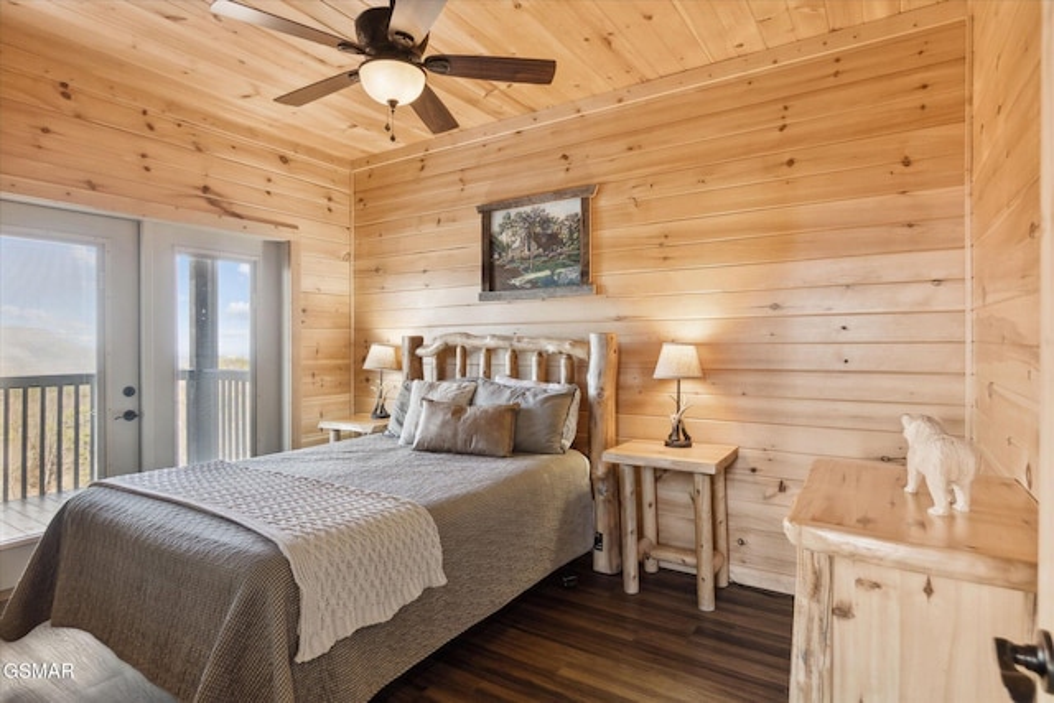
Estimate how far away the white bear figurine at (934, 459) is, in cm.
118.8
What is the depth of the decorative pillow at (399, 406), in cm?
362.1
